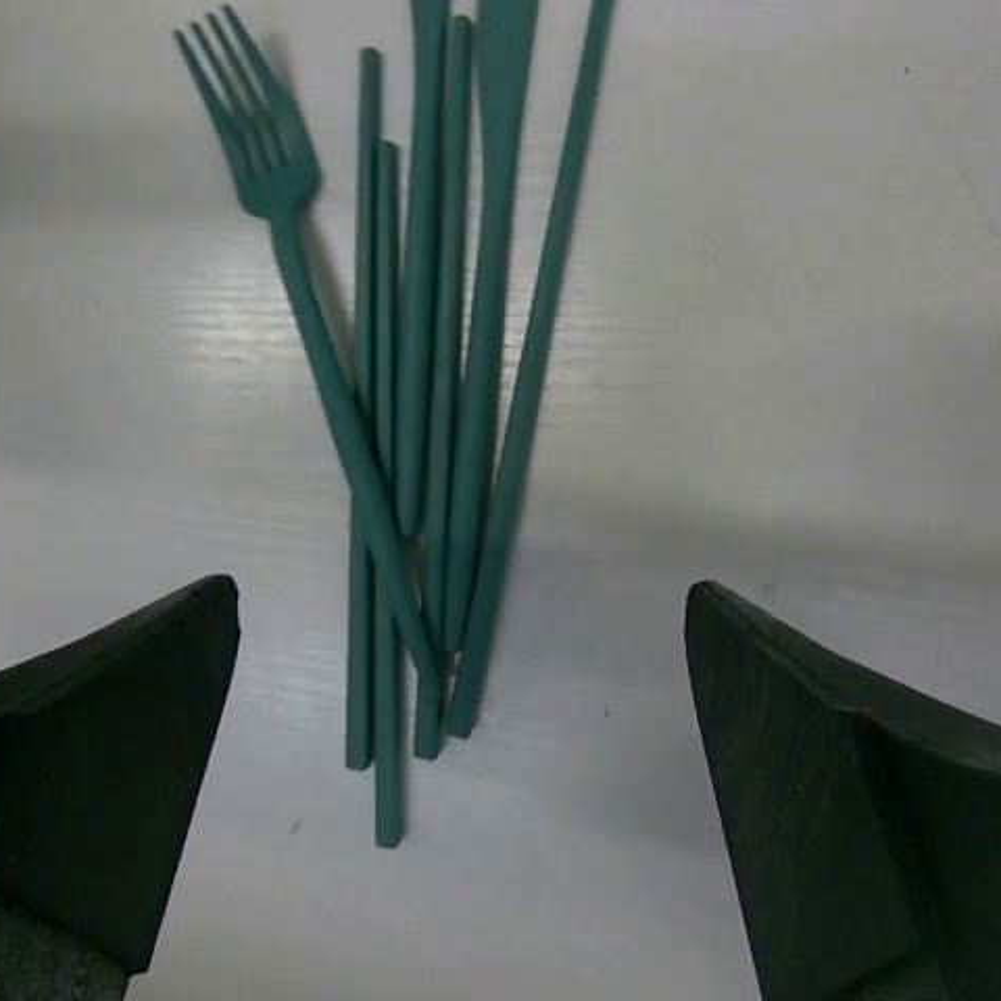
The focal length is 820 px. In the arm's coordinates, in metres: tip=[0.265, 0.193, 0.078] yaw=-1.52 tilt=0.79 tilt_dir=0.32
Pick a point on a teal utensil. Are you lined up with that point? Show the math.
Teal utensil: pixel (505, 501)
Where the gripper would land if it went straight down: (534, 541)
Offset right in the image ≈ -0.006 m
Offset up in the image ≈ 0.010 m
Image right, in the arm's axes = (cos(yaw), sin(yaw)) = (cos(-1.52), sin(-1.52)) = (0.051, -0.999)
Image up, in the arm's axes = (-sin(yaw), cos(yaw)) = (0.999, 0.051)
Move = offset right × image right + offset up × image up = -0.006 × (0.051, -0.999) + 0.010 × (0.999, 0.051) = (0.010, 0.007) m
Goal = tip + move = (0.265, 0.193) + (0.010, 0.007) = (0.275, 0.200) m
Distance to move = √(0.010² + 0.007²) = 0.012 m
Lined up (within 0.02 m)? 0.012 < 0.02, so yes
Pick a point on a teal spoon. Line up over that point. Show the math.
Teal spoon: pixel (422, 261)
Where the gripper would land if it went straight down: (534, 541)
Offset right in the image ≈ -0.028 m
Offset up in the image ≈ 0.071 m
Image right, in the arm's axes = (cos(yaw), sin(yaw)) = (cos(-1.52), sin(-1.52)) = (0.051, -0.999)
Image up, in the arm's axes = (-sin(yaw), cos(yaw)) = (0.999, 0.051)
Move = offset right × image right + offset up × image up = -0.028 × (0.051, -0.999) + 0.071 × (0.999, 0.051) = (0.070, 0.032) m
Goal = tip + move = (0.265, 0.193) + (0.070, 0.032) = (0.335, 0.225) m
Distance to move = √(0.070² + 0.032²) = 0.077 m
Lined up to begin with (within 0.02 m)? 0.077 ≥ 0.02, so no
